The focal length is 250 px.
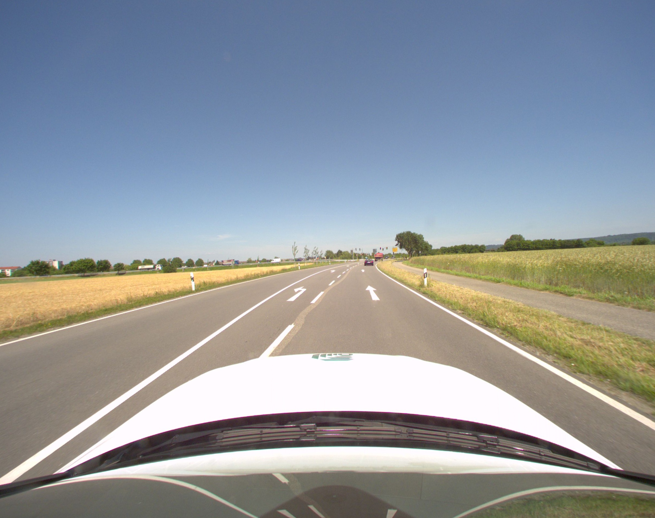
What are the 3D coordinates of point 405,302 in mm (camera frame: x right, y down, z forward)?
(2578, 1414, 8342)

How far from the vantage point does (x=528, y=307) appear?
6892mm

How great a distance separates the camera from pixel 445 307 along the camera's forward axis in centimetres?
738

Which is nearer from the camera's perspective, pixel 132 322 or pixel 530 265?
pixel 132 322

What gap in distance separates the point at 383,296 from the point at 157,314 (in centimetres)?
747

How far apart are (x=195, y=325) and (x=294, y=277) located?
15230mm

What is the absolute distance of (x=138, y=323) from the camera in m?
6.31

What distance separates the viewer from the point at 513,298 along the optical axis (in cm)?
859

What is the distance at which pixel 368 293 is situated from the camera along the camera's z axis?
34.1 feet

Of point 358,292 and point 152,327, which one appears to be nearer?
point 152,327

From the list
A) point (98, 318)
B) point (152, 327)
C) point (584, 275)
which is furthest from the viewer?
point (584, 275)

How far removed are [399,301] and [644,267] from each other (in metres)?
8.78

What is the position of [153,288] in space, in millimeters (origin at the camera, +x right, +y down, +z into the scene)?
(-15763, 2602, 22932)

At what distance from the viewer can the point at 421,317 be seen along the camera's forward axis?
6.20 meters

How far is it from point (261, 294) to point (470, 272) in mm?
17848

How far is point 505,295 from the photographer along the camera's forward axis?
9.34m

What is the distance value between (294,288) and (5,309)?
46.3ft

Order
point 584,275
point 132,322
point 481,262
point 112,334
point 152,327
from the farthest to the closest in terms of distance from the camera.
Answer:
1. point 481,262
2. point 584,275
3. point 132,322
4. point 152,327
5. point 112,334

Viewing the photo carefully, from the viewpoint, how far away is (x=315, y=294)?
10691 millimetres

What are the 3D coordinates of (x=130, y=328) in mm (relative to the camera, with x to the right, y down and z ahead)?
(-4484, 1565, 5775)

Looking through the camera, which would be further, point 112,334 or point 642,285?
point 642,285

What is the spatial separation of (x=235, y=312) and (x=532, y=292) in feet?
36.5

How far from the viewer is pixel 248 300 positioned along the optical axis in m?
9.41
